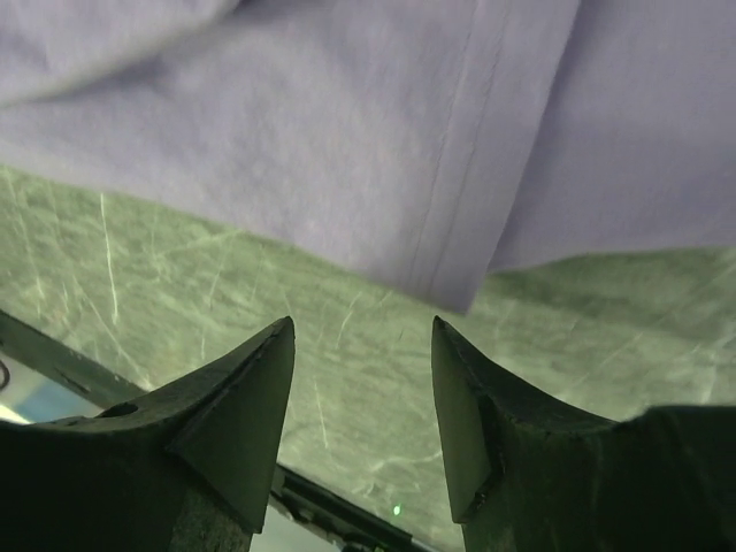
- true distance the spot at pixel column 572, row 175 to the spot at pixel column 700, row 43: 3.4 cm.
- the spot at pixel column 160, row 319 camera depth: 30.4 cm.
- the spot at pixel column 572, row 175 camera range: 10.8 cm.
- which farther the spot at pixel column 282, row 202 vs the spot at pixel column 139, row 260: The spot at pixel column 139, row 260.
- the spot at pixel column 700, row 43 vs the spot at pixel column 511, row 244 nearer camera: The spot at pixel column 700, row 43.
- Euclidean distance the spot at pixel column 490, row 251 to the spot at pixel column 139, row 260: 22.4 cm.
